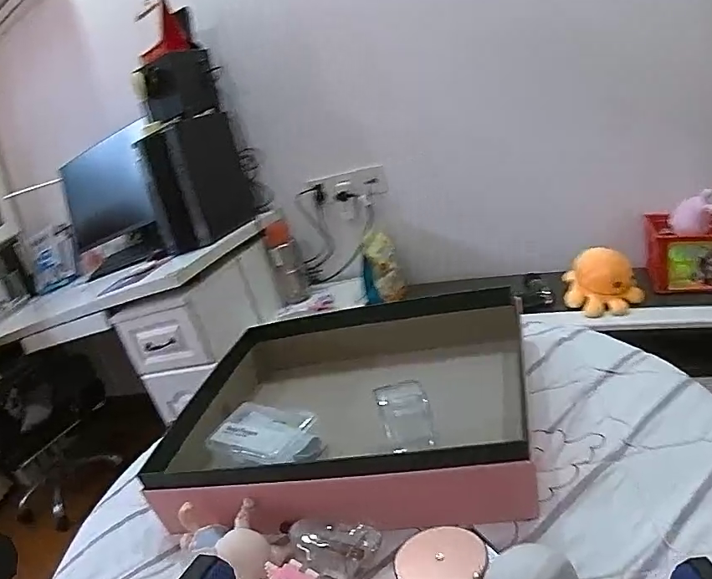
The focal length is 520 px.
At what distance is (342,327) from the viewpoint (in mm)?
523

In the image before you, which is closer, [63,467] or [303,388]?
[303,388]

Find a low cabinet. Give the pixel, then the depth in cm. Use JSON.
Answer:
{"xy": [710, 329], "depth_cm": 98.2}

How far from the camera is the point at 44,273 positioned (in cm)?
214.9

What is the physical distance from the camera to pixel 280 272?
1620 mm

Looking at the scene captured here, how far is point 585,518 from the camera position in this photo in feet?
0.844

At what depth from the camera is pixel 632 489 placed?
0.266m

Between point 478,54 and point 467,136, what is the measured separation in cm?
24.6

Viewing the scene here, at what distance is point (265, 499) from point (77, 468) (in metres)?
2.154

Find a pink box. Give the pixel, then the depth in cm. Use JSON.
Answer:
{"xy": [376, 496], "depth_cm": 29.2}

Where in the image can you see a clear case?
[407,412]

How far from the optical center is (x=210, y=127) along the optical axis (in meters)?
1.449

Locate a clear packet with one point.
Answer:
(263, 435)

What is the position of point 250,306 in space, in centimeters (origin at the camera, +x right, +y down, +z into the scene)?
(-30.8, 4.1, 149.6)

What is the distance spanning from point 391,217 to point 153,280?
72.1 centimetres

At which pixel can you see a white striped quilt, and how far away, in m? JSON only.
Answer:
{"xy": [627, 513], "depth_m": 0.250}

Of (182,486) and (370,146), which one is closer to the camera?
(182,486)

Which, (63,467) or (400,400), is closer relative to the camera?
(400,400)

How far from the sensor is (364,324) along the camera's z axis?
1.694ft

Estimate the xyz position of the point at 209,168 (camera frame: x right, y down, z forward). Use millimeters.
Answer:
(-429, -364, 1443)

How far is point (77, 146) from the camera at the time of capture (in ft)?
6.202

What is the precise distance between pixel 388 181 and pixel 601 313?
2.420 feet
